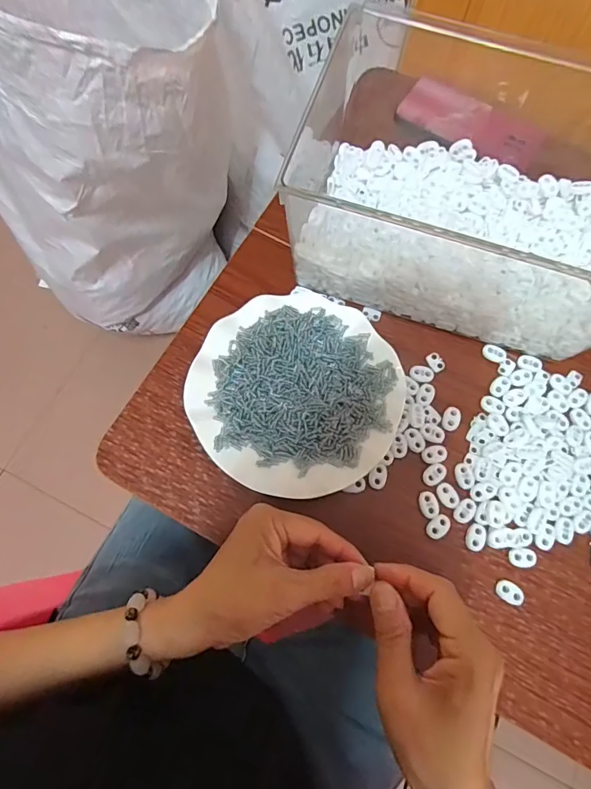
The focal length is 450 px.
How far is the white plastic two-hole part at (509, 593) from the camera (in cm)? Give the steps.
Edge pixels: (496, 584), (524, 601)
True span ≈ 2.7 cm
Apparent span = sqrt((524 - 496)^2 + (601 - 584)^2) = 33 px
Depth = focal length * true span / apparent span = 450 * 2.7 / 33 = 36.8 cm
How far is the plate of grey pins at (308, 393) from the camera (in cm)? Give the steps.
Edge pixels: (182, 393), (406, 393)
True span ≈ 20.3 cm
Apparent span = 406 - 182 = 224 px
Depth = focal length * true span / apparent span = 450 * 20.3 / 224 = 40.8 cm
